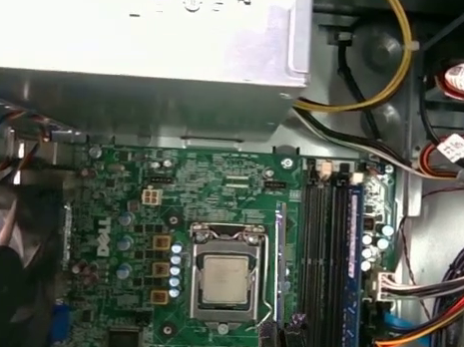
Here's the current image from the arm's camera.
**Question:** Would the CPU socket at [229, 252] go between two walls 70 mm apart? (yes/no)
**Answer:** yes

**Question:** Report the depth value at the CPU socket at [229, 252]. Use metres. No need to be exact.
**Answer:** 0.27 m

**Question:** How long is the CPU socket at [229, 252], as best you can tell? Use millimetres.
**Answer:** 66 mm

